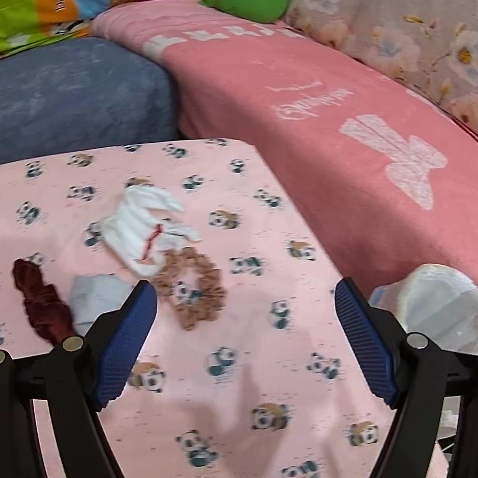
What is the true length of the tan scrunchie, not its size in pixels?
roughly 8.1 centimetres
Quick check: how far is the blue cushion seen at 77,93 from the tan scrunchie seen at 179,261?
roughly 45.2 centimetres
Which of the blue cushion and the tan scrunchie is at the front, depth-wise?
the tan scrunchie
